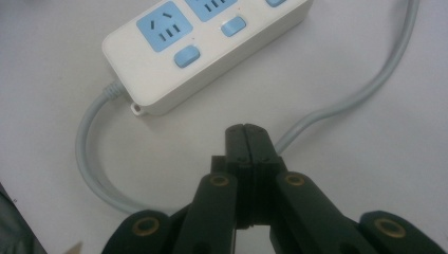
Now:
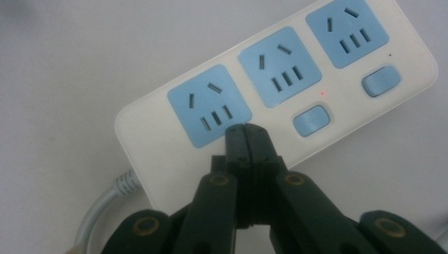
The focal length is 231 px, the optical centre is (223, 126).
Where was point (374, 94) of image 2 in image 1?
[274, 5]
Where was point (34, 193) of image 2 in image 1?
[48, 116]
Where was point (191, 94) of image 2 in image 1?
[152, 21]
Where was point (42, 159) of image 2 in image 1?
[54, 92]
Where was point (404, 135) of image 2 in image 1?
[314, 44]
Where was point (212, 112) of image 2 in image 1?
[166, 29]
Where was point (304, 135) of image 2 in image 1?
[229, 36]
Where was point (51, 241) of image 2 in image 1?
[61, 148]
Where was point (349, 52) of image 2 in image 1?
out of view
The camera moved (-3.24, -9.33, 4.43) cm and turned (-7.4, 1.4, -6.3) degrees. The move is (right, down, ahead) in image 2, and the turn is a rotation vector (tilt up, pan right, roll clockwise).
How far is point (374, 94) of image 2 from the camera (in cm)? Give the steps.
Same point in image 1: (274, 5)
Lens distortion: small
Without the rotation = (274, 5) rotated by (7.4, -1.4, 6.3) degrees = (288, -28)
Shift in y = -28 - 94 = -122 px
Pixels from centre = -28 - 126 = -154 px
Depth = (focal length · move down - pixels from centre · move ahead) / shift = (231 · (-9.33) - (-154) · 4.43) / (-122) = (-2155.23 - (-682.22)) / (-122) = -1473.01 / (-122) = 12.1 cm
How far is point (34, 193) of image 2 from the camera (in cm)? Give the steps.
Same point in image 1: (48, 116)
Lens distortion: small
Without the rotation = (48, 116) rotated by (7.4, -1.4, 6.3) degrees = (39, 65)
Shift in y = 65 - 193 = -128 px
Pixels from centre = 65 - 126 = -61 px
Depth = (focal length · move down - pixels from centre · move ahead) / shift = (231 · (-9.33) - (-61) · 4.43) / (-128) = (-2155.23 - (-270.23)) / (-128) = -1885 / (-128) = 14.7 cm
